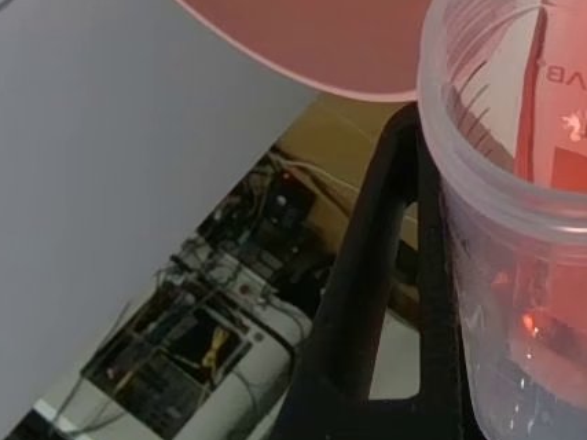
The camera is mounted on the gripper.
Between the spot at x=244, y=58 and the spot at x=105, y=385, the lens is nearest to the spot at x=244, y=58.
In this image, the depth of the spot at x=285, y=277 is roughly 2.67 m.
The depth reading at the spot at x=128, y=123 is 0.56 m.
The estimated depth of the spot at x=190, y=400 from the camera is 2.59 m.
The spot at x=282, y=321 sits 2.63 m from the camera.
